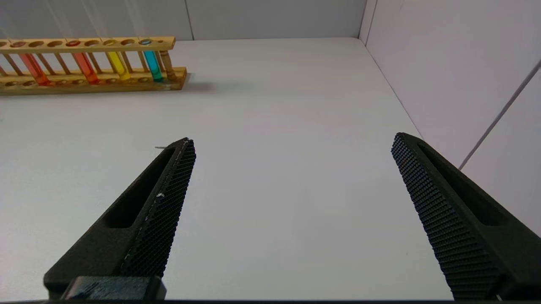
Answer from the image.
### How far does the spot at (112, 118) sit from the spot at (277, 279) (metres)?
About 0.377 metres.

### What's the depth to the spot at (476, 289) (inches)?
Approximately 2.9 inches.

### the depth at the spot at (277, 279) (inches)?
Around 9.8 inches.

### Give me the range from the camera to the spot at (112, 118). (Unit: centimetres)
Depth: 45.0 centimetres.

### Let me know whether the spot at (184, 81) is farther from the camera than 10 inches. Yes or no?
Yes.

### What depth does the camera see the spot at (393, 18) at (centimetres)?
Its depth is about 54.7 centimetres.

